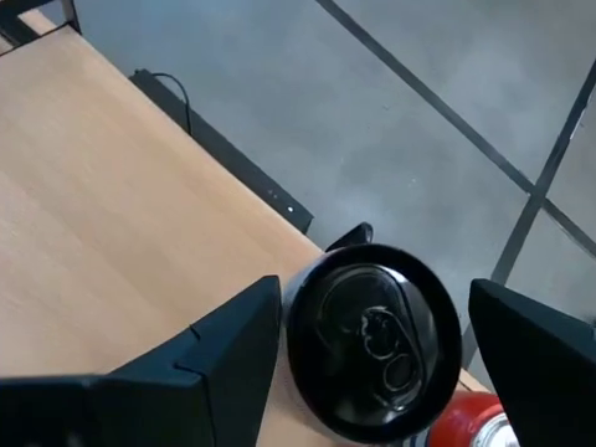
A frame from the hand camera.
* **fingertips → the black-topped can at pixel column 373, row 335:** 0.5 inches.
